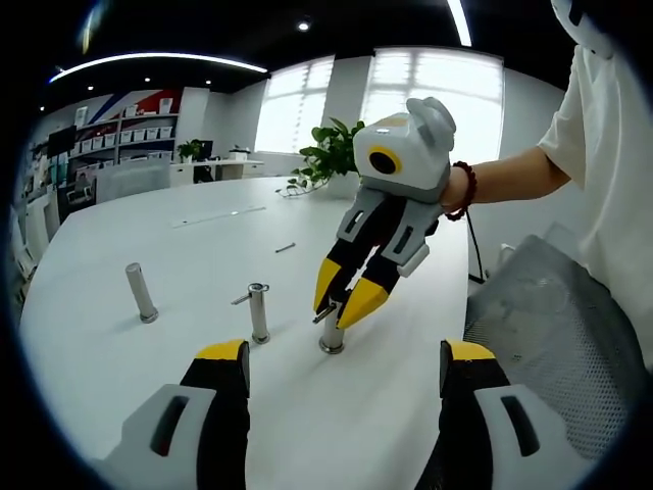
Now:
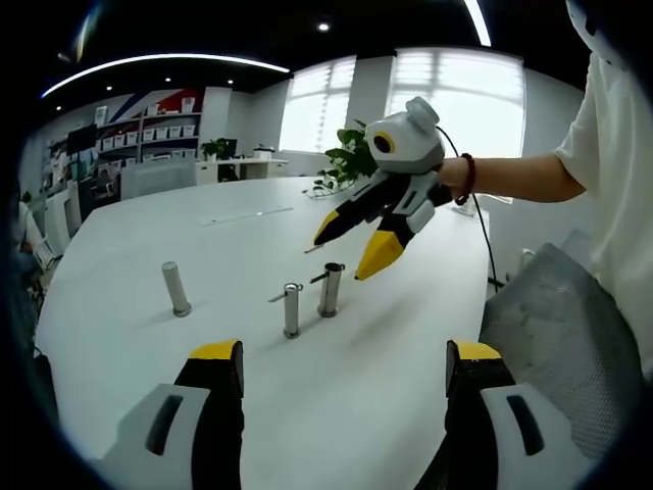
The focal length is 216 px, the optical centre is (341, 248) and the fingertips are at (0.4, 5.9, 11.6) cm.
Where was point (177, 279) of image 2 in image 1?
[142, 282]
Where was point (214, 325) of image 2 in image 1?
[182, 330]
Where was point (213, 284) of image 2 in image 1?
[181, 287]
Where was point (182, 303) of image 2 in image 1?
[148, 308]
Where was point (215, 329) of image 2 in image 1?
[183, 335]
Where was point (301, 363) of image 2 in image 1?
[272, 370]
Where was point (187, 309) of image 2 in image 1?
[153, 315]
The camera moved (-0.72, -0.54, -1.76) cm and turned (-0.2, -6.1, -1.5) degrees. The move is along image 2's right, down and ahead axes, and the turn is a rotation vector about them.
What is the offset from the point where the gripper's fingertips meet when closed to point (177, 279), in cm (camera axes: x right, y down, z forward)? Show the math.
Match in image 1: (142, 282)
Lens distortion: too large to triangulate
Depth by eye ~ 18.7 cm
Right of the camera ~ -18.2 cm
Down from the camera ~ 3.4 cm
From the fingertips = (right, down, depth) - fingertips = (-18.2, 3.4, 18.7) - (0.4, 5.9, 11.6) = (-18.6, -2.5, 7.1) cm
Between the fingers? no
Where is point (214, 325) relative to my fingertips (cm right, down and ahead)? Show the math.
Match in image 1: (182, 330)
Lens distortion: too large to triangulate
Depth by eye ~ 20.2 cm
Right of the camera ~ -14.3 cm
Down from the camera ~ 8.6 cm
From the fingertips = (right, down, depth) - fingertips = (-14.3, 8.6, 20.2) - (0.4, 5.9, 11.6) = (-14.7, 2.7, 8.6) cm
Between the fingers? no
